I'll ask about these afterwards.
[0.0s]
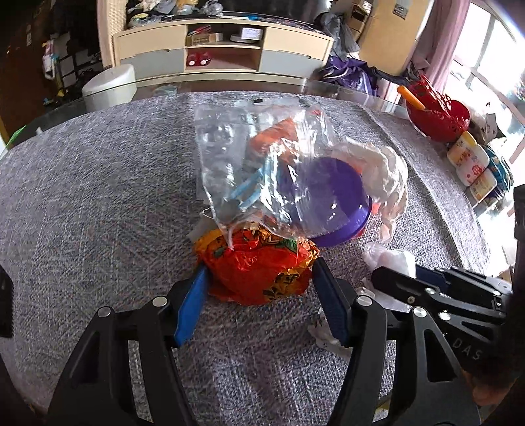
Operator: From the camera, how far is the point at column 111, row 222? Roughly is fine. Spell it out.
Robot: thirteen centimetres
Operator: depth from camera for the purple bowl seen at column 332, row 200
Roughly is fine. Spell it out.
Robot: twelve centimetres
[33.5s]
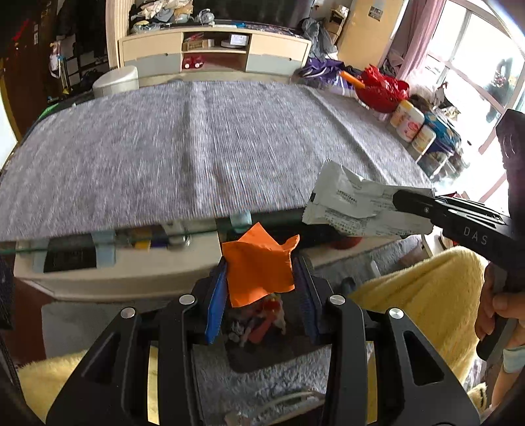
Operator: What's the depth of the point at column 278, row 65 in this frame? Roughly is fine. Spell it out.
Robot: one hundred thirty-one centimetres
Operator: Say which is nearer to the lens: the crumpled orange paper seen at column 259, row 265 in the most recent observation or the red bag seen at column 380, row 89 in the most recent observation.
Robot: the crumpled orange paper
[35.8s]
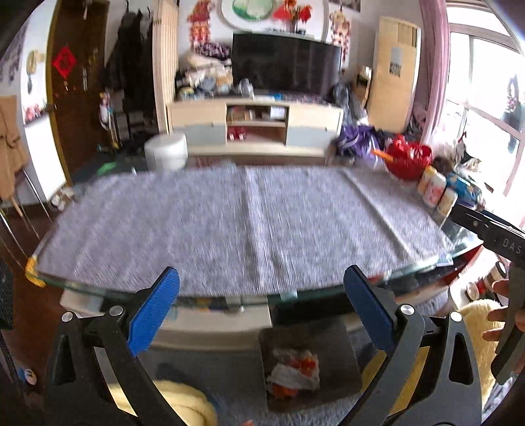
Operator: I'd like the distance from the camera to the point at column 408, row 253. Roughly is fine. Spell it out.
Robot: thirty-three centimetres
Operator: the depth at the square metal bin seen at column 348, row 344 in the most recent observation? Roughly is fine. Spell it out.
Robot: thirty-three centimetres
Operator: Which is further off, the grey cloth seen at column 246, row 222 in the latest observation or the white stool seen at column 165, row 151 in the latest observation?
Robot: the white stool
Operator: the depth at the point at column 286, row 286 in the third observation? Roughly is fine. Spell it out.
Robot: twenty-eight centimetres
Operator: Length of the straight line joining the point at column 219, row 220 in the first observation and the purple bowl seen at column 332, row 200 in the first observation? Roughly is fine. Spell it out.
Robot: seven centimetres
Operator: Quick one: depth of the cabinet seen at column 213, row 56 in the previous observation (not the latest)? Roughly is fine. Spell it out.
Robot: one hundred thirty-one centimetres
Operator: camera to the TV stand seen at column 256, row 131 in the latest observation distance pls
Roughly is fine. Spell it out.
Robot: one hundred eighty centimetres
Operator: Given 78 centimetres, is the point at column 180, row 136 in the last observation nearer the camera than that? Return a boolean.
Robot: false
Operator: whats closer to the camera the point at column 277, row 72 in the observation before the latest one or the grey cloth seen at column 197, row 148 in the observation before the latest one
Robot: the grey cloth seen at column 197, row 148 in the observation before the latest one
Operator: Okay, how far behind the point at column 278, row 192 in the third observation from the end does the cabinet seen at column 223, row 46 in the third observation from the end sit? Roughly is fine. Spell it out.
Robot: eighty-eight centimetres
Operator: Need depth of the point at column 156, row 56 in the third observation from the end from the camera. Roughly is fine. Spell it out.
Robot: eighty-six centimetres
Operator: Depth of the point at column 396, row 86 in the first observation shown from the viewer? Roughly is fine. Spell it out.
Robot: one hundred fourteen centimetres
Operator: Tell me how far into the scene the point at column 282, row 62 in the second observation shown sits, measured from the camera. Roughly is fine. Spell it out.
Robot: one hundred thirty centimetres
